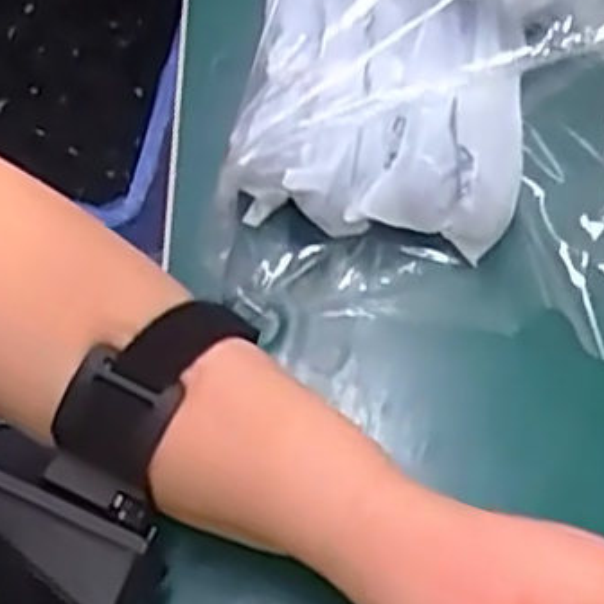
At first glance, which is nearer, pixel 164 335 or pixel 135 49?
pixel 164 335

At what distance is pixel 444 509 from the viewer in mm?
349

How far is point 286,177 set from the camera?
0.444 meters

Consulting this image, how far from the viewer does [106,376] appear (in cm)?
36.4

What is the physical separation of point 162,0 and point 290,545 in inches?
42.84

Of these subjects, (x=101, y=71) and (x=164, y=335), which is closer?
(x=164, y=335)

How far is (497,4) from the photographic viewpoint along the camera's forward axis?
46.4 centimetres

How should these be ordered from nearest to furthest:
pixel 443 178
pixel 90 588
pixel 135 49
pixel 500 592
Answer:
pixel 500 592
pixel 90 588
pixel 443 178
pixel 135 49

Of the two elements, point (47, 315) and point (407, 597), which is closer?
point (407, 597)

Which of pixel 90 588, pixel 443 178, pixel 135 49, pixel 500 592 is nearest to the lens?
pixel 500 592

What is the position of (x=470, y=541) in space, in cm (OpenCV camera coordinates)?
(5.2, 7.5, 34.1)

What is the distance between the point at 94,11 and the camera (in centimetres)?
130.6

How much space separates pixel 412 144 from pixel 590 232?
0.088 meters

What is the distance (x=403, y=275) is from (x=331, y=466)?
0.432ft

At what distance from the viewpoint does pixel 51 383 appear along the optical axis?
37.4cm

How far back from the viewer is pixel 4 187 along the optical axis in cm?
39.5

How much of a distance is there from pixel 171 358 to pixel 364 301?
0.355 ft

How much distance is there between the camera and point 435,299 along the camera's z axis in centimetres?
45.3

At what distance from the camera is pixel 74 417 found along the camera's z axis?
371 mm

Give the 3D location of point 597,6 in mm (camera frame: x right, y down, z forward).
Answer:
(130, -130, 470)

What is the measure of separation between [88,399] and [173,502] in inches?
1.74

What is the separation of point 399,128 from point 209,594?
19.9 cm

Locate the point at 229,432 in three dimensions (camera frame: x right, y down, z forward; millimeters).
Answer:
(-23, 42, 358)
